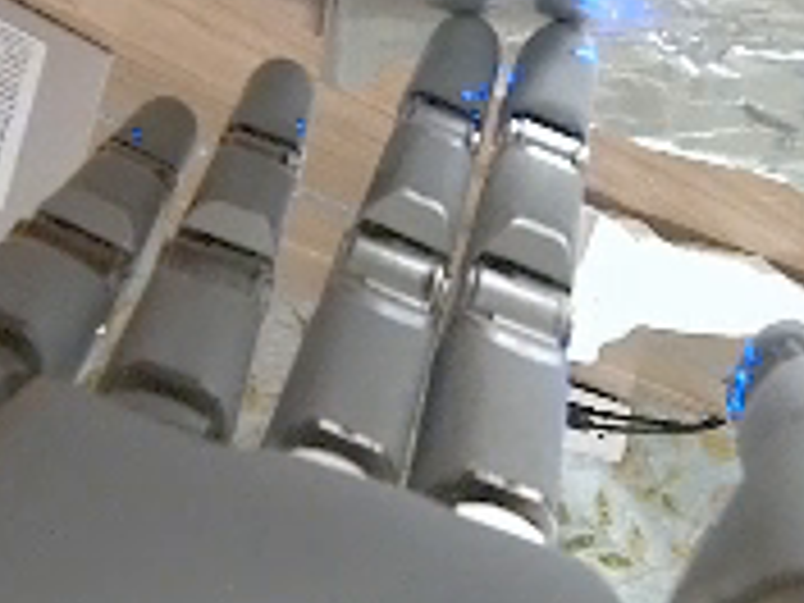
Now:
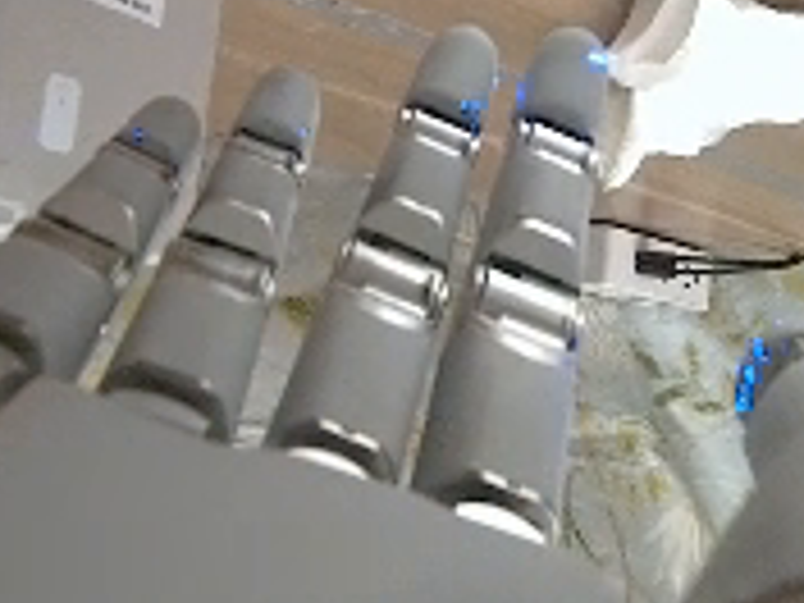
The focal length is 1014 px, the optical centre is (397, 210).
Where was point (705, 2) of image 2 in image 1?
[603, 230]
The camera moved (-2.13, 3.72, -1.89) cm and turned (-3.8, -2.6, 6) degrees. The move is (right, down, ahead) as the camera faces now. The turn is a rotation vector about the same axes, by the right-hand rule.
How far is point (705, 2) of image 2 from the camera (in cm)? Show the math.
Same point in image 1: (603, 230)
Lens distortion: small, but non-square pixels can throw off triangulation
Estimated depth ≈ 30.5 cm
